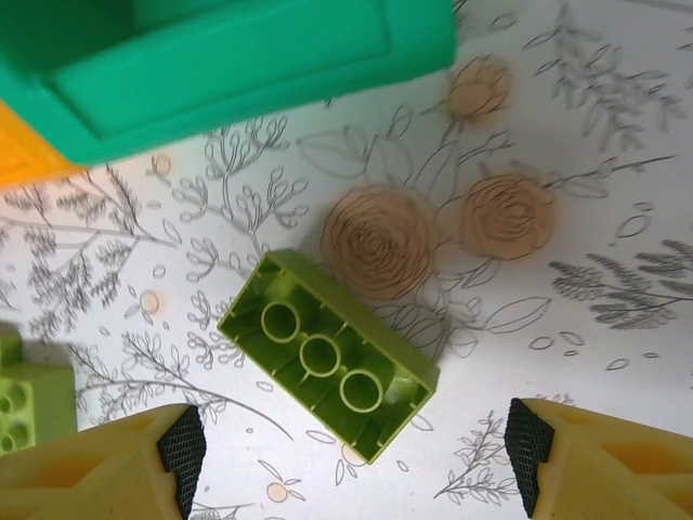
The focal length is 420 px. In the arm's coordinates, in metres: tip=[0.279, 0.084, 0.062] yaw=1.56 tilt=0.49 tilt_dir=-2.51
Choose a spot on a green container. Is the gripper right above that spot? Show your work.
Green container: pixel (238, 53)
Going straight down, the gripper lands at: (387, 374)
Gap right in the image ≈ -0.031 m
Gap up in the image ≈ 0.087 m
Image right, in the arm's axes = (cos(yaw), sin(yaw)) = (cos(1.56), sin(1.56)) = (0.011, 1.000)
Image up, in the arm's axes = (-sin(yaw), cos(yaw)) = (-1.000, 0.011)
Move = gap right · image right + gap up · image up = -0.031 · (0.011, 1.000) + 0.087 · (-1.000, 0.011) = (-0.087, -0.030) m
Goal = tip + move = (0.279, 0.084) + (-0.087, -0.030) = (0.192, 0.054) m
Length of the move = √((-0.087)² + (-0.030)²) = 0.092 m
Lined up (within 0.02 m)? 0.092 ≥ 0.02, so no
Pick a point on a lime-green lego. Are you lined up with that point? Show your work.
Lime-green lego: pixel (327, 372)
Going straight down, the gripper lands at: (387, 374)
Gap right in the image ≈ -0.018 m
Gap up in the image ≈ 0.000 m
Image right, in the arm's axes = (cos(yaw), sin(yaw)) = (cos(1.56), sin(1.56)) = (0.011, 1.000)
Image up, in the arm's axes = (-sin(yaw), cos(yaw)) = (-1.000, 0.011)
Move = gap right · image right + gap up · image up = -0.018 · (0.011, 1.000) + 0.000 · (-1.000, 0.011) = (0.000, -0.018) m
Goal = tip + move = (0.279, 0.084) + (0.000, -0.018) = (0.279, 0.066) m
Length of the move = √(0.000² + (-0.018)²) = 0.018 m
Lined up (within 0.02 m)? 0.018 < 0.02, so yes
